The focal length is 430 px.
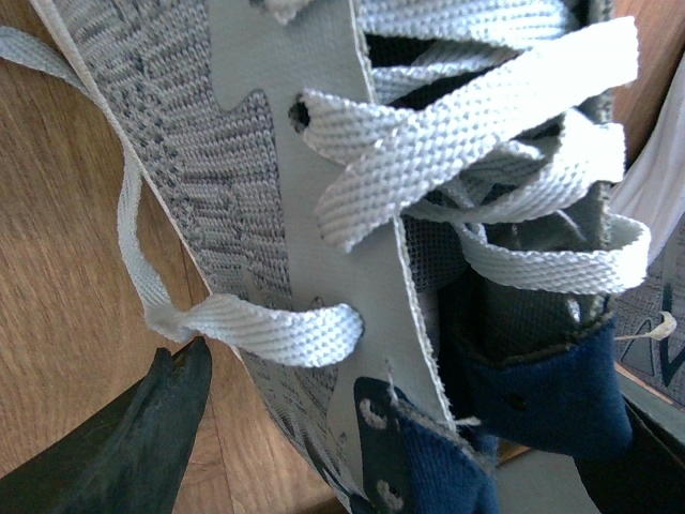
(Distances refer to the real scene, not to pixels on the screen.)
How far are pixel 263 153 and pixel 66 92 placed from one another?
0.272ft

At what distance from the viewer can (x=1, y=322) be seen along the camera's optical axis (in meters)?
0.141

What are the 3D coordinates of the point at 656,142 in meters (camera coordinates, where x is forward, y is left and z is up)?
(0.203, -0.151, 0.058)

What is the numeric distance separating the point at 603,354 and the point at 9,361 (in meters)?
0.182

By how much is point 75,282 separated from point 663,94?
261mm

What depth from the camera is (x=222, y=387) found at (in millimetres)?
212

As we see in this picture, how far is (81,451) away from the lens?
64mm

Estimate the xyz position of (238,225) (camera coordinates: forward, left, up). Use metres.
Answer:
(0.073, 0.018, 0.006)

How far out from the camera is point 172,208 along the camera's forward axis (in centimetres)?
8.6

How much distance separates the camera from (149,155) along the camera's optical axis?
0.265 feet

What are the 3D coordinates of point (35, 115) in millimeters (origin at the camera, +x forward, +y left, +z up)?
(110, 80, 38)

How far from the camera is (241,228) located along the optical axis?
0.240 feet

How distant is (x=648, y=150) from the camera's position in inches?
8.17

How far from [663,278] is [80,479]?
0.239 m

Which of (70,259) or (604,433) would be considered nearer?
(604,433)

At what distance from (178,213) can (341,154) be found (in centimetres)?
4.7

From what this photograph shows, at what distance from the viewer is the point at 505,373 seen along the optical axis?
0.213 feet

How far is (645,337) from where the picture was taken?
212 mm

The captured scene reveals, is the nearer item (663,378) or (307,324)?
(307,324)

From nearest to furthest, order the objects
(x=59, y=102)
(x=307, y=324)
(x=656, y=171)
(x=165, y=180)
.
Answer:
(x=307, y=324) < (x=165, y=180) < (x=59, y=102) < (x=656, y=171)

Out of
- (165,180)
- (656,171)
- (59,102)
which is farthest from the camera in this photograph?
(656,171)

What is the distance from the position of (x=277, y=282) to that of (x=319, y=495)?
34.0cm

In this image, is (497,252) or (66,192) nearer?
(497,252)
